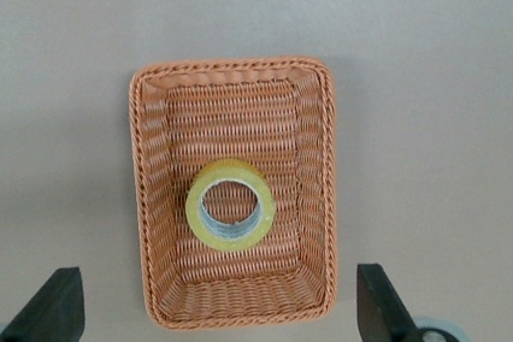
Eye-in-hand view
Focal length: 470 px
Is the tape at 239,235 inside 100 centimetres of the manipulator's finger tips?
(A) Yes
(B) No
A
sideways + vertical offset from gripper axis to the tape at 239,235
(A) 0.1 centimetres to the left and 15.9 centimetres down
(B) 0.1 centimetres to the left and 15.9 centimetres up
A
